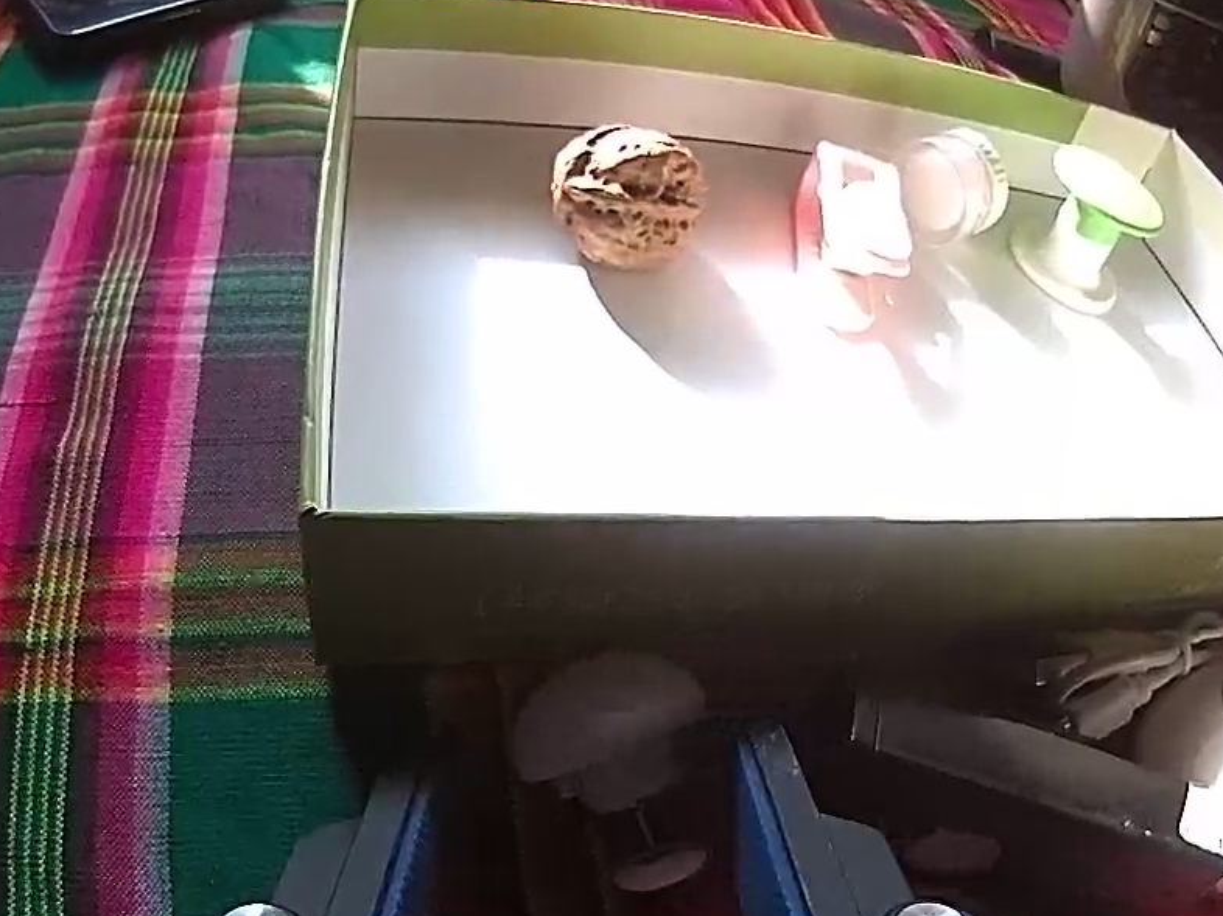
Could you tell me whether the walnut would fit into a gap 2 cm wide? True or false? False.
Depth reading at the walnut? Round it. 18 cm.
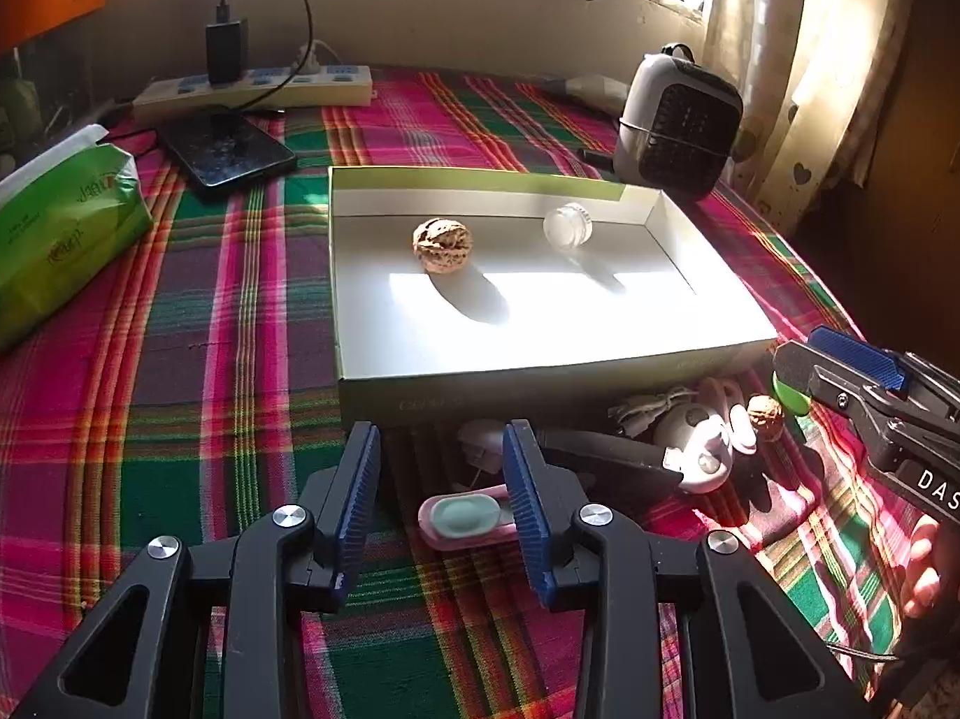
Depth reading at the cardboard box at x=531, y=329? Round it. 22 cm.
